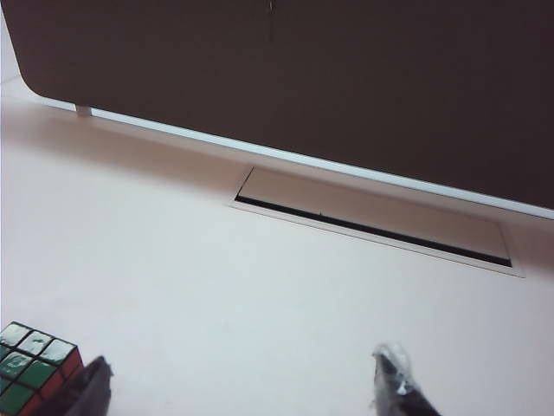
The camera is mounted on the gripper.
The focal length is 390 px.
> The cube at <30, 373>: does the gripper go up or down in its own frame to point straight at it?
down
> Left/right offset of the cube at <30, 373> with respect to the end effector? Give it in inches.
left by 6.4
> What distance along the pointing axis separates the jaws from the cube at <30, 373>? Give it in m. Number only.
0.102
